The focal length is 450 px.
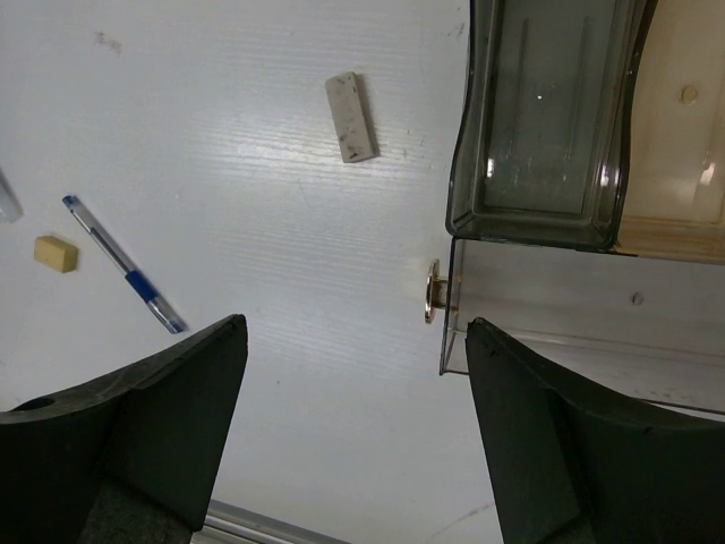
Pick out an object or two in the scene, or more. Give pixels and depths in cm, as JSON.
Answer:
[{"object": "tan cube", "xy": [53, 254], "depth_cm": 37.8}, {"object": "small gold knob", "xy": [433, 292], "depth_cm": 26.2}, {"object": "blue pen", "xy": [143, 288], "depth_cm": 36.6}, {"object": "beige block", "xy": [351, 117], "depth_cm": 28.4}]

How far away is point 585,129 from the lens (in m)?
0.258

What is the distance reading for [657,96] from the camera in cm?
24.5

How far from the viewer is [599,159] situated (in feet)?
0.849

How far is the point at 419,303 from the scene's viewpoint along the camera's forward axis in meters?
0.311

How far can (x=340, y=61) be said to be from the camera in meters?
0.288

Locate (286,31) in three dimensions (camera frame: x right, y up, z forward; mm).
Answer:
(-57, 158, 293)

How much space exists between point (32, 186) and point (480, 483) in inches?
17.52

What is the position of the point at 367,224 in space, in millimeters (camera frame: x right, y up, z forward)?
(-3, 30, 308)

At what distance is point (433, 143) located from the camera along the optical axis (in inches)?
11.17

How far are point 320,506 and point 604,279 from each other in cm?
29.0

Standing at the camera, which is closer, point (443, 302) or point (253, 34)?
point (443, 302)

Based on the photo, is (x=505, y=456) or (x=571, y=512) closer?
(x=571, y=512)

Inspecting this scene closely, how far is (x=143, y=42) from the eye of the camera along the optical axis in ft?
1.059

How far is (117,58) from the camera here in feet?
1.088

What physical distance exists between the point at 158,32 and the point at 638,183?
0.338 meters

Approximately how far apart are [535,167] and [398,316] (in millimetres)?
134

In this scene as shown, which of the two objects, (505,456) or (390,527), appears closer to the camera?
(505,456)
